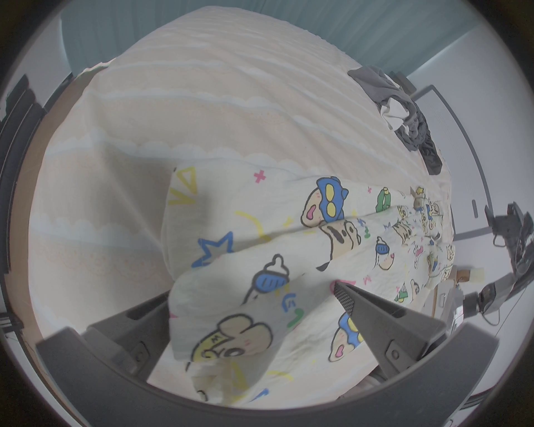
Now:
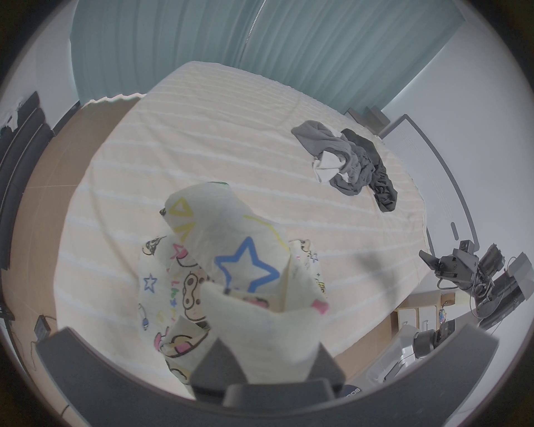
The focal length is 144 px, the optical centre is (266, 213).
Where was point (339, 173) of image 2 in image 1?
[403, 124]
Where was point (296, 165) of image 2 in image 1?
[368, 106]
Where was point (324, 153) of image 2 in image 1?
[391, 100]
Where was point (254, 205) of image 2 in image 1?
[358, 133]
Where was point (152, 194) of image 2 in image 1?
[215, 90]
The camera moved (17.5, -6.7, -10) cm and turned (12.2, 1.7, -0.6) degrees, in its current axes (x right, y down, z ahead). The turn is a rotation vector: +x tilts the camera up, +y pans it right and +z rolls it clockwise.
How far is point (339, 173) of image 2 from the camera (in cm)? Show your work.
In image 1: (403, 124)
Lens distortion: too large to triangulate
Depth ≈ 47.4 cm
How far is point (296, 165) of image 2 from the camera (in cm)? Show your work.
In image 1: (368, 106)
Lens distortion: too large to triangulate
Depth ≈ 44.6 cm
